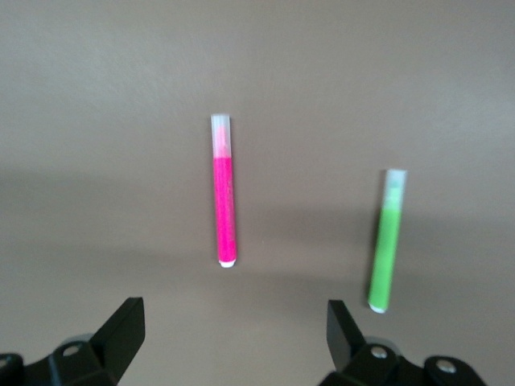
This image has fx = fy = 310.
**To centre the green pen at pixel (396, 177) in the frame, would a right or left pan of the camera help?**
right

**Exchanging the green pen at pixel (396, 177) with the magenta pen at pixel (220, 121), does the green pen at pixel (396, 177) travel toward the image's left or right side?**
left

